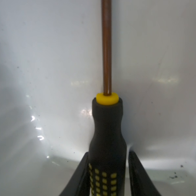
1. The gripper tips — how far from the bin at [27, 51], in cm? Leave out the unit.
9.7
